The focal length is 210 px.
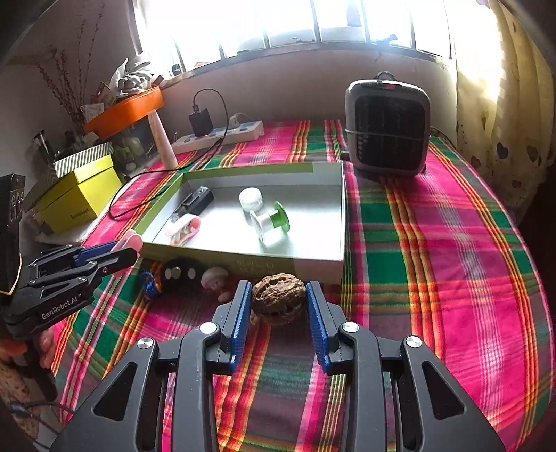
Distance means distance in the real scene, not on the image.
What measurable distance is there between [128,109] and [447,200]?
0.716m

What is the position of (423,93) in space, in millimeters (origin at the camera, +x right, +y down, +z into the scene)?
(184, -174, 176)

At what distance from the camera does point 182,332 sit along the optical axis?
0.164 meters

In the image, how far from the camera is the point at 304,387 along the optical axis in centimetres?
12.0

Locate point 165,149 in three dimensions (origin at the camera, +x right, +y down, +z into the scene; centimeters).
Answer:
(-24.2, -18.2, 39.7)

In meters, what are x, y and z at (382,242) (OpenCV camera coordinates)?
(0.105, 0.010, 0.195)

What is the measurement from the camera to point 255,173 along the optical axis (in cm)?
28.3

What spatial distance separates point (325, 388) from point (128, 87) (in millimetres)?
713

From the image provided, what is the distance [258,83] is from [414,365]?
64.8 cm

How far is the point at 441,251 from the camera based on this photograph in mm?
170

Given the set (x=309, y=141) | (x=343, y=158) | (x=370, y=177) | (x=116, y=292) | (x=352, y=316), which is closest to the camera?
(x=352, y=316)

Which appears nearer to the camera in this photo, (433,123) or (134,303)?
(134,303)

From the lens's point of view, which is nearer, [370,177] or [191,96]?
[370,177]

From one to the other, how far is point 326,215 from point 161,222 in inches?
8.74

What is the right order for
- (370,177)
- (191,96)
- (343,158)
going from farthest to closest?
1. (191,96)
2. (343,158)
3. (370,177)

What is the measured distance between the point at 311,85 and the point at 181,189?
440 mm

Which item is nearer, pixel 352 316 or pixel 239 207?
pixel 352 316

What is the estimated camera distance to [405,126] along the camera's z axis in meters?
0.207

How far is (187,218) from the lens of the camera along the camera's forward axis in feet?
0.788

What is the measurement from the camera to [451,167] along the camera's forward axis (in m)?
0.270

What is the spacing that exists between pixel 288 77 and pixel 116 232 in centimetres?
55.0

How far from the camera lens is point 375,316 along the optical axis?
147 mm

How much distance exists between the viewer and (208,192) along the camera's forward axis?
0.936ft
